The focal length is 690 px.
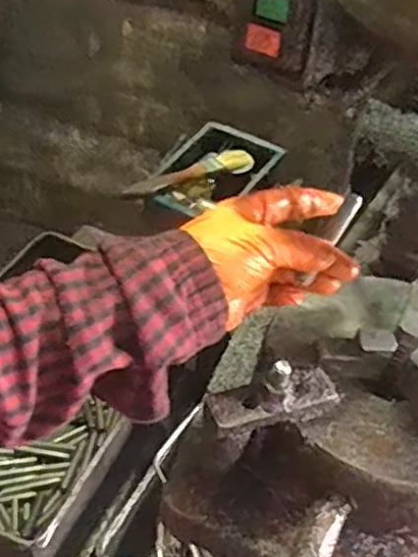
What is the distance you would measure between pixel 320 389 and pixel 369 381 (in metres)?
0.057

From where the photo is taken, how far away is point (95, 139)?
1.778 metres

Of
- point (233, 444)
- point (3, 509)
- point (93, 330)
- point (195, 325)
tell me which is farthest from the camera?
point (3, 509)

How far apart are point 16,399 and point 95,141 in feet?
4.792

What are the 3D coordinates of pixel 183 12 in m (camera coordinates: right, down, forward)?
(-0.053, -0.558, 1.425)

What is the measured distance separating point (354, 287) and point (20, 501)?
1.748 feet

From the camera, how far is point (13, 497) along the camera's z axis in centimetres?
87.4

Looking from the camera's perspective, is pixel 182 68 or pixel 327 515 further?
pixel 182 68

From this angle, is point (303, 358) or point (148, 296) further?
point (303, 358)

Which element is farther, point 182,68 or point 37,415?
point 182,68

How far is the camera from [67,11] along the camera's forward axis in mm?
1506

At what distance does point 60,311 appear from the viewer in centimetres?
40.7

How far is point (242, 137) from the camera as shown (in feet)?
2.589

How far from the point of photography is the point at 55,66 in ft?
5.469

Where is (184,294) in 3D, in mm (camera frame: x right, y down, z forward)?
(-15, 10, 421)

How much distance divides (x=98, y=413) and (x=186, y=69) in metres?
0.878

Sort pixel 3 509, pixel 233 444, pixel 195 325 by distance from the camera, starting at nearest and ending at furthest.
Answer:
pixel 195 325 < pixel 233 444 < pixel 3 509

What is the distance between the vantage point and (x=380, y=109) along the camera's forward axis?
2.029 feet

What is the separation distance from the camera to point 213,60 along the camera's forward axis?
149.9cm

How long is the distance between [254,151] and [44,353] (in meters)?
0.459

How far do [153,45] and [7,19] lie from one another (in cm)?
35.8

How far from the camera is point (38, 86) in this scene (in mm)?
1753

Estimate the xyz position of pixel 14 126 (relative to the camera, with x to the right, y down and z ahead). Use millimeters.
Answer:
(-553, -431, 1901)
